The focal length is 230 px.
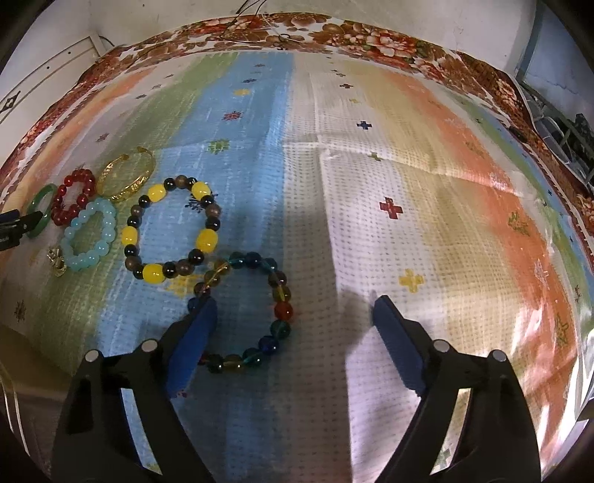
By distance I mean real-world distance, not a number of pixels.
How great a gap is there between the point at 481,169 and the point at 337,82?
243 mm

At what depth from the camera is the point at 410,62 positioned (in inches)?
19.58

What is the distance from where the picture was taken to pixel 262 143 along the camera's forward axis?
0.597 ft

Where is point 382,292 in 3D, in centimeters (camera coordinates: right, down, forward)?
(4.7, 2.8, 11.7)

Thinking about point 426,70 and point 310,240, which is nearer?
point 310,240

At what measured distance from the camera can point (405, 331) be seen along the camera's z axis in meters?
0.076

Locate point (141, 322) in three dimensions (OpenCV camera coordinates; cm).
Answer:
(-8.7, 4.6, 10.0)

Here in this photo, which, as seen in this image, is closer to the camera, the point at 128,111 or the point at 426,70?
the point at 128,111

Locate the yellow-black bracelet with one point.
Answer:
(171,230)

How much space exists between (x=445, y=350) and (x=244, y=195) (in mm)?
144

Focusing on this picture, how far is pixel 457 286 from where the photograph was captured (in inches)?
4.81

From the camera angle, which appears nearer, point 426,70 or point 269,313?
point 269,313

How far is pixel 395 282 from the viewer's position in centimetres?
12.1

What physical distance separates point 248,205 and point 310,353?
3.87 inches

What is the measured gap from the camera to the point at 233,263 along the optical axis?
4.77 inches

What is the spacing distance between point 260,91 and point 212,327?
0.914ft

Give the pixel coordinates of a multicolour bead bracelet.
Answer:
(244, 312)

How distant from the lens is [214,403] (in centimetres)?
8.0

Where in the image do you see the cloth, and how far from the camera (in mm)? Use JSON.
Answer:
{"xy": [408, 185], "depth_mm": 172}

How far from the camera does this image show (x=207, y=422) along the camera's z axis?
73 millimetres
